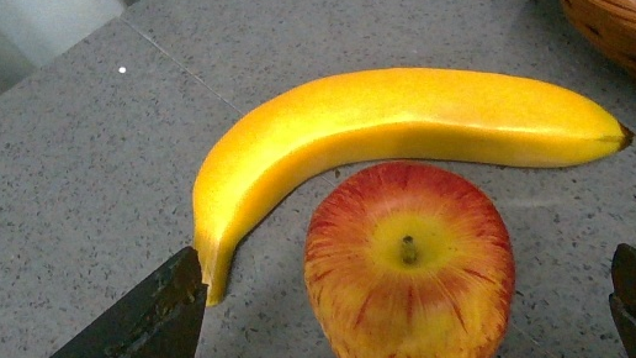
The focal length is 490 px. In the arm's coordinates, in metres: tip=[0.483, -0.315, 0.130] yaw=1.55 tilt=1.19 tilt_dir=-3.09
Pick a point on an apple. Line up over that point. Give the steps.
Apple: pixel (408, 272)
Spot straight below the gripper: (406, 314)
Offset right in the image ~ 0.002 m
Offset up in the image ~ 0.013 m
Image right, in the arm's axes = (cos(yaw), sin(yaw)) = (cos(1.55), sin(1.55)) = (0.021, 1.000)
Image up, in the arm's axes = (-sin(yaw), cos(yaw)) = (-1.000, 0.021)
Move = offset right * image right + offset up * image up = 0.002 * (0.021, 1.000) + 0.013 * (-1.000, 0.021) = (-0.013, 0.002) m
Target = tip + move = (0.483, -0.315) + (-0.013, 0.002) = (0.470, -0.313) m
Length of the move = sqrt((-0.013)**2 + 0.002**2) = 0.013 m
Lined up to begin with (within 0.02 m)? 0.013 < 0.02, so yes
